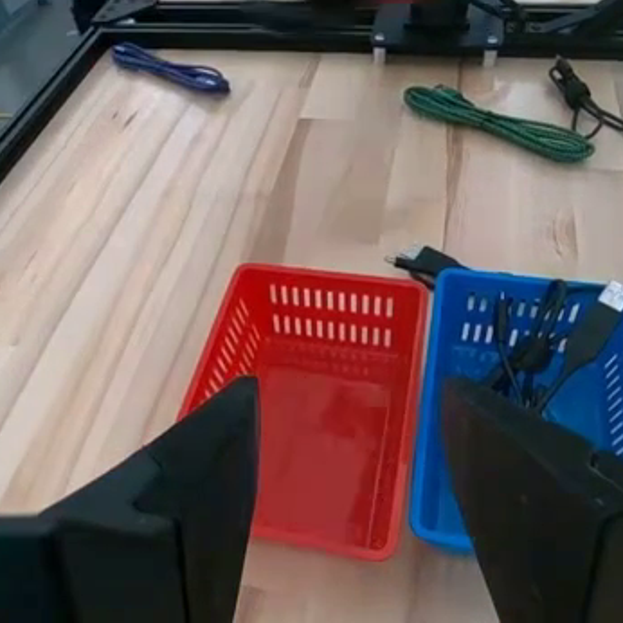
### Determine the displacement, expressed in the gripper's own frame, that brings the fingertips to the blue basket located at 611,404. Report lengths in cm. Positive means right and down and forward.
16.1, 10.7, 18.8

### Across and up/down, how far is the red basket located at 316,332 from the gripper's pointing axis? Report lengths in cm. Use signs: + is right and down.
-0.2, 8.8

